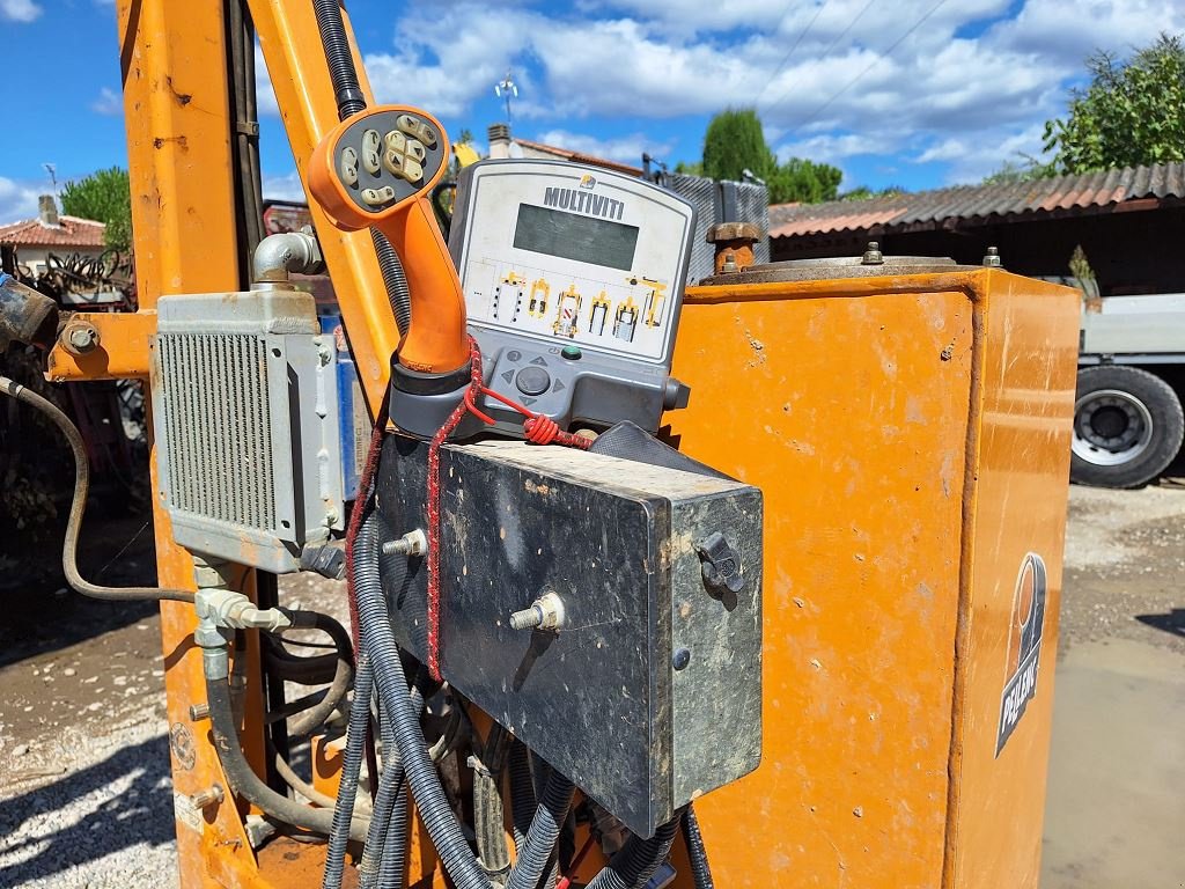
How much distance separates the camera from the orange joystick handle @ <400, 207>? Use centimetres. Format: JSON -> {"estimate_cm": 76.7}
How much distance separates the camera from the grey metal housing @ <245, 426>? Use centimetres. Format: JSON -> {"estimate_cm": 92.9}
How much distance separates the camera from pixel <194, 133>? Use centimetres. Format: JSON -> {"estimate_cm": 110.9}
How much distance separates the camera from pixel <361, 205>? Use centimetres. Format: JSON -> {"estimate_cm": 75.1}
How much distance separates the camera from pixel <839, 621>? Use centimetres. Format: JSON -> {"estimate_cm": 93.3}
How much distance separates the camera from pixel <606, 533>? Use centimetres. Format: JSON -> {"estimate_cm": 67.0}
